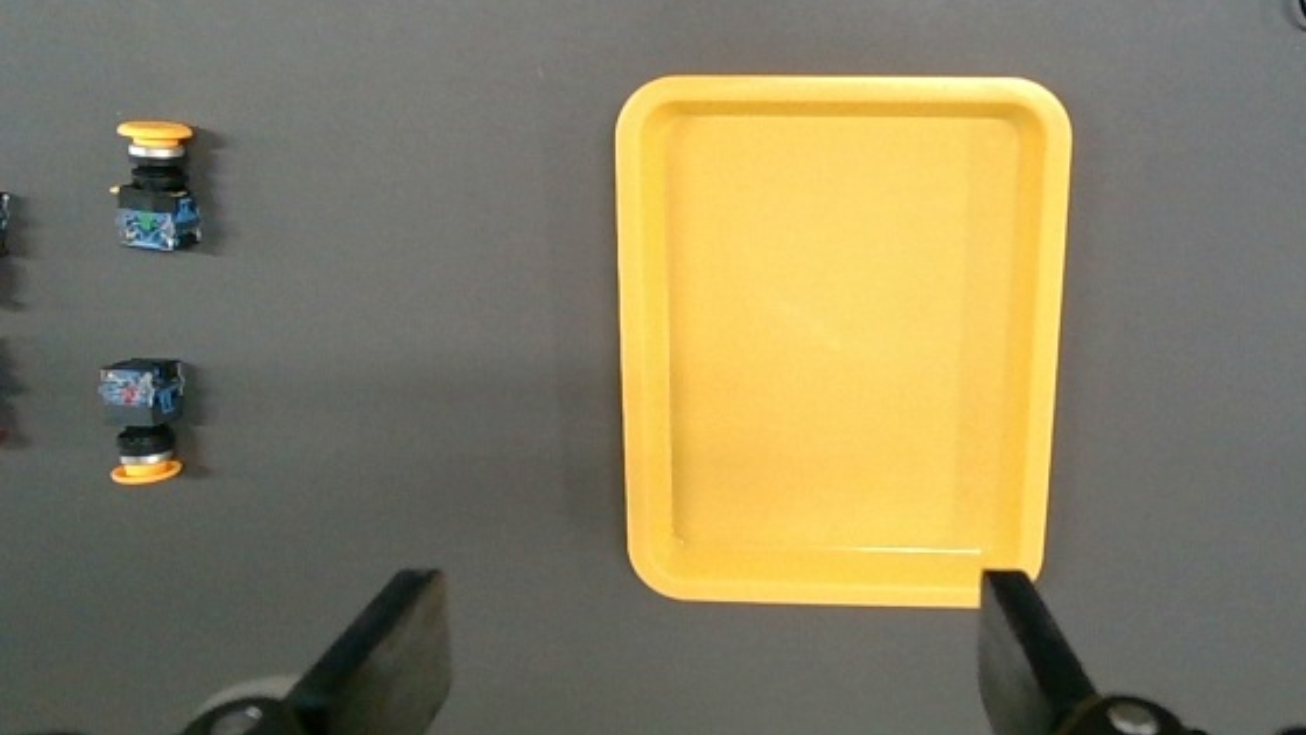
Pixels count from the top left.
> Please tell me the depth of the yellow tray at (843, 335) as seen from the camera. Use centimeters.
57.5 centimeters.
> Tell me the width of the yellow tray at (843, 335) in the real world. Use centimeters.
26.4 centimeters.
